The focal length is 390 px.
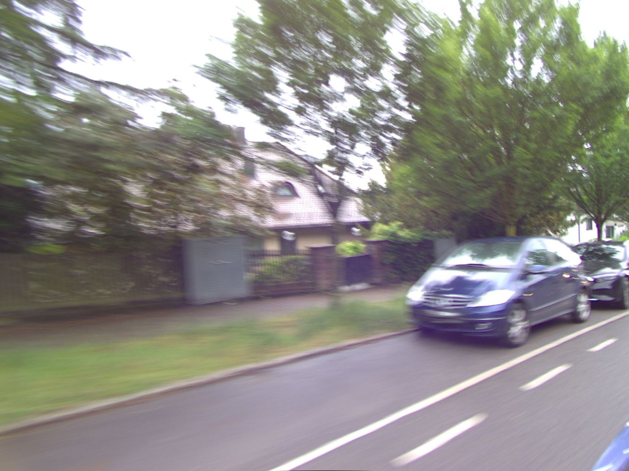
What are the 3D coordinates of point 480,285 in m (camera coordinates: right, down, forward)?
(2.44, 0.71, 5.66)

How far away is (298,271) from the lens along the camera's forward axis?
1292 cm

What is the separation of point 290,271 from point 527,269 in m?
6.18

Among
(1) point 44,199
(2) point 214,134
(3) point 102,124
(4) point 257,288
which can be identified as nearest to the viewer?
(2) point 214,134

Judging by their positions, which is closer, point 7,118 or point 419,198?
point 7,118

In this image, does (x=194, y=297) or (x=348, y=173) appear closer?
(x=348, y=173)

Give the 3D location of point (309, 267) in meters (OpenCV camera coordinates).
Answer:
(-0.12, 0.86, 11.09)

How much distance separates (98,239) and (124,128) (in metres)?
2.59

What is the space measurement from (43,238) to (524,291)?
9888 millimetres

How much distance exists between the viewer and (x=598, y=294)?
825 cm

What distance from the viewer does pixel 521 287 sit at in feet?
18.3

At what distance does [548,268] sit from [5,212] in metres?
9.28

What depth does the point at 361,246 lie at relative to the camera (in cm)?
1488

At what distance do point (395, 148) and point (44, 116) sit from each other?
6.94 m

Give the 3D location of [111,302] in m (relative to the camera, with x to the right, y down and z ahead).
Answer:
(-4.15, 1.31, 8.14)

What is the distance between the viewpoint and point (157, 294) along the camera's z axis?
867 centimetres

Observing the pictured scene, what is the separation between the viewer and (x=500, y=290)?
5.58 m

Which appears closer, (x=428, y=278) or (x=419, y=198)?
(x=428, y=278)

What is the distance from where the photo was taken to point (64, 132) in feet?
21.9

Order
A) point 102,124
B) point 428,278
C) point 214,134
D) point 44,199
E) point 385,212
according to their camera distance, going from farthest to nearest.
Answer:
point 385,212, point 44,199, point 102,124, point 428,278, point 214,134

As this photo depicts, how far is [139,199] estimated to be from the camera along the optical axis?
30.4 feet

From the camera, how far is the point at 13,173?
6.80m

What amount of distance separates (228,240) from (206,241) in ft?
1.74
